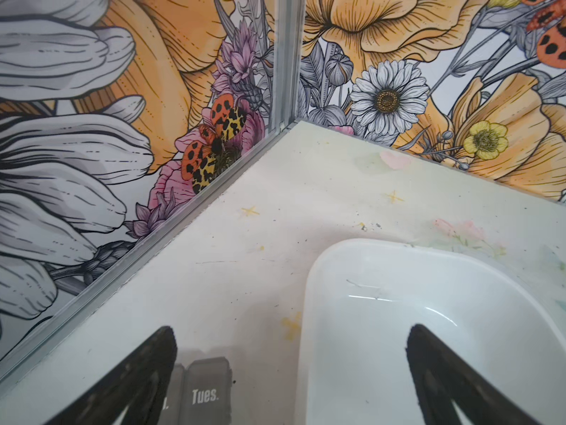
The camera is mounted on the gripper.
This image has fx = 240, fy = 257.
Prompt: i need the depth for point (475,394)
Give it in metres.
Response: 0.062 m

Prompt: Depth of point (147,205) from the viewer? Give it in metres.
Response: 0.301 m

Prompt: Point (558,148) is less than 0.2 m from camera, true? Reply YES or NO.
Response: NO

Prompt: How far does point (283,174) lie from the point of view of this shot? Give it in metres.
Response: 0.347 m

Prompt: How much is the distance from point (113,228) to point (475,394)? Give it in metres.
Response: 0.317 m

